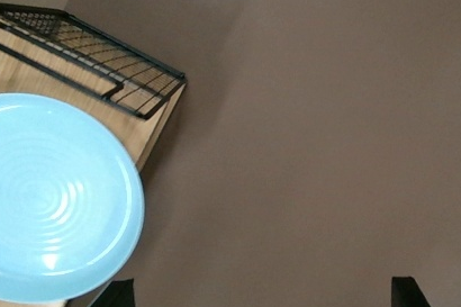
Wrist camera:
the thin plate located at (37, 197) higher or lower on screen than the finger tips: higher
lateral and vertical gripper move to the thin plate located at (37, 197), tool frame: 19.8 centimetres left, then 2.1 centimetres down
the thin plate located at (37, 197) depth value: 35.8 centimetres
